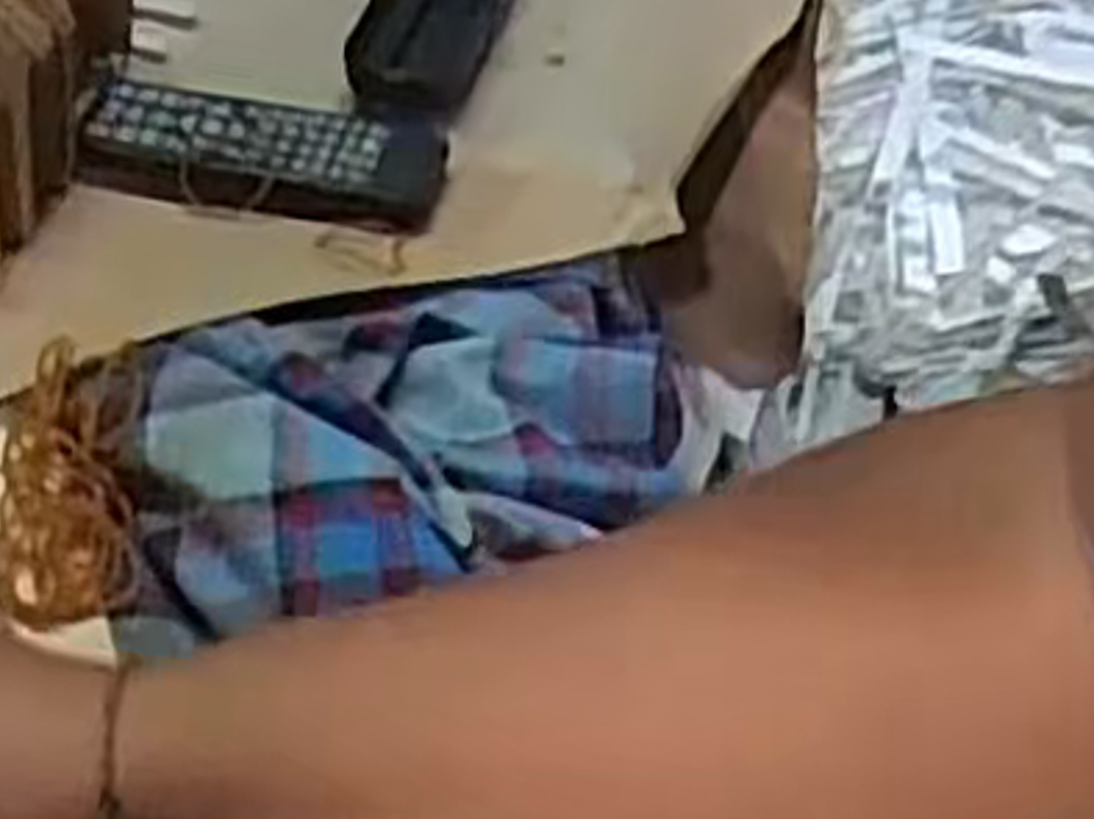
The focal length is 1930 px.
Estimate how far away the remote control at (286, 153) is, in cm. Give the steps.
Edge pixels: (80, 127), (445, 187)
Real size across the view ≈ 14.4 cm
Size in the image = √((445 − 80)² + (187 − 127)²) = 370 px
Distance from the camera = focal length × real size ÷ size in the image = 1930 × 14.4 ÷ 370 = 75.1 cm
